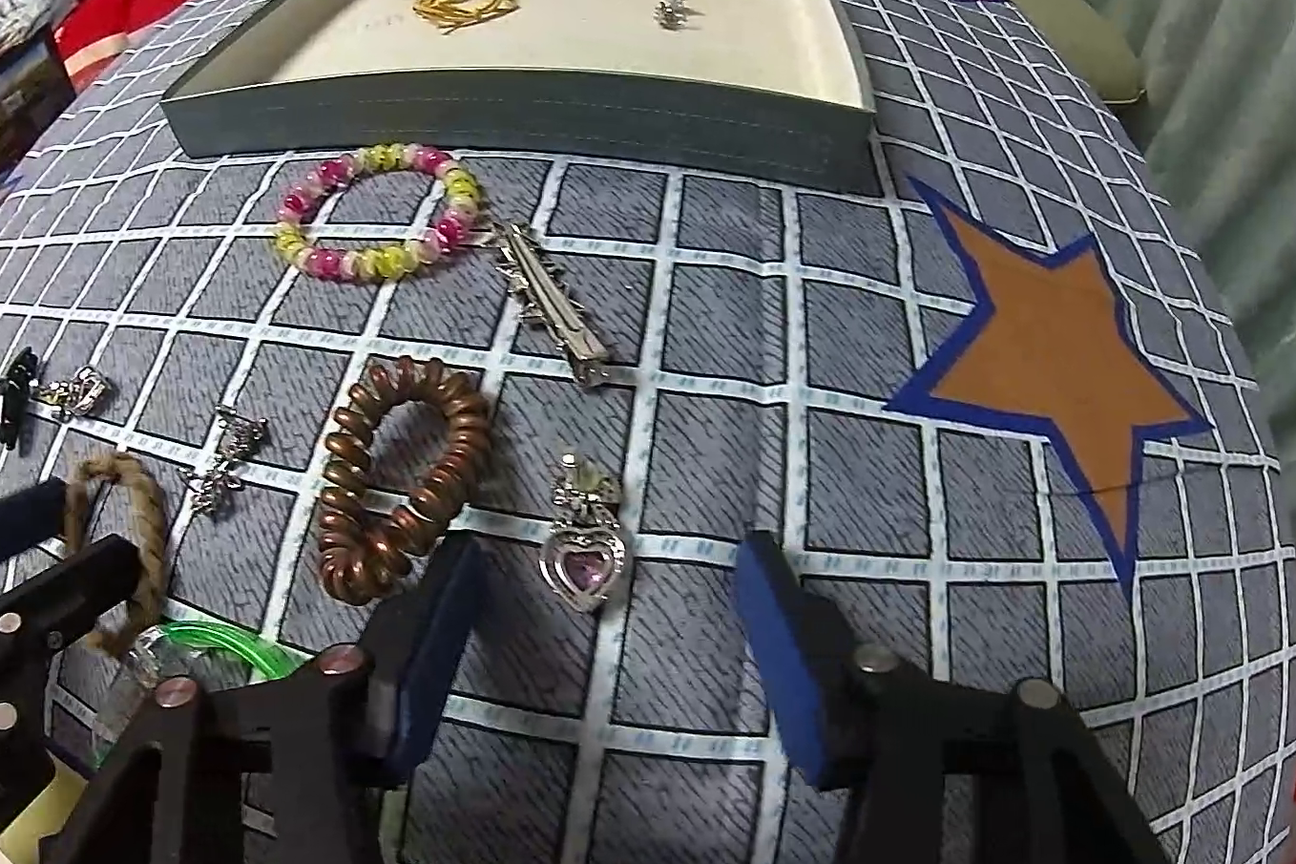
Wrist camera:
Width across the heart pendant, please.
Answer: 1.8 cm
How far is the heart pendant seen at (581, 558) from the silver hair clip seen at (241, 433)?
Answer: 9.9 cm
